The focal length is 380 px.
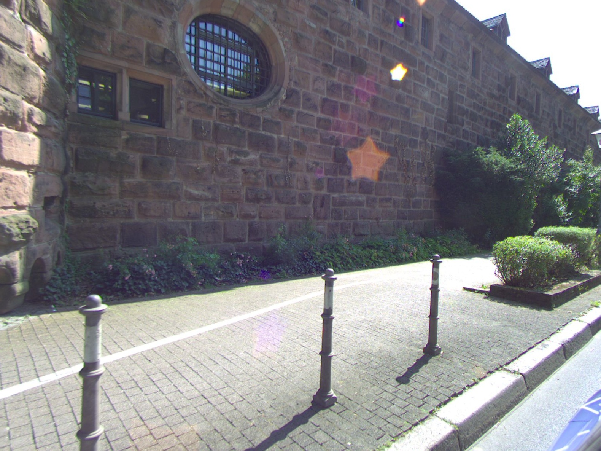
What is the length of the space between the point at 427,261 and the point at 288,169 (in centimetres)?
431

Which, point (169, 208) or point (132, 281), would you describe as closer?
point (132, 281)

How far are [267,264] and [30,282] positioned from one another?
4.18 m

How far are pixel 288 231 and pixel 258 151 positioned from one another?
6.55ft

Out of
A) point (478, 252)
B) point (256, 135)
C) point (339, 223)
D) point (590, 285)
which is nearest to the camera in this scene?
point (590, 285)

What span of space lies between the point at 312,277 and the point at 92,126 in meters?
4.61

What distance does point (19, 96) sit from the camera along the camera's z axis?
4117mm

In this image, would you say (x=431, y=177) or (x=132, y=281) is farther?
(x=431, y=177)

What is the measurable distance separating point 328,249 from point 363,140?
3.71 m

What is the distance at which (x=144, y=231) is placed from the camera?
6.90m

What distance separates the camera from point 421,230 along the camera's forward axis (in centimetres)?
1348

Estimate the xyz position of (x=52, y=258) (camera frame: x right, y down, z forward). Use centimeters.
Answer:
(-338, 44, 507)

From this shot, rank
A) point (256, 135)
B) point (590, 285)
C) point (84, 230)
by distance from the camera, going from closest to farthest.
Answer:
point (84, 230), point (590, 285), point (256, 135)

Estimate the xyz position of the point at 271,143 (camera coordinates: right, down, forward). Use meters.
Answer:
(-0.68, -1.84, 8.76)

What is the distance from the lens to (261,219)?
873cm

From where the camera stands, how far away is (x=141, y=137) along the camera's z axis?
6.71m

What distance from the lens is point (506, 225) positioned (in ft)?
52.6

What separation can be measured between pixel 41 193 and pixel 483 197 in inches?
529

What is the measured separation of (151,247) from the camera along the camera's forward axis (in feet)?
23.0

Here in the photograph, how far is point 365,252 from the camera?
30.7 feet

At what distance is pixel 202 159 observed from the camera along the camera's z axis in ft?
25.0

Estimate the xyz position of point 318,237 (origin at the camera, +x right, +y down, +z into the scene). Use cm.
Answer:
(45, 28, 940)

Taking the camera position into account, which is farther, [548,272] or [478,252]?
[478,252]
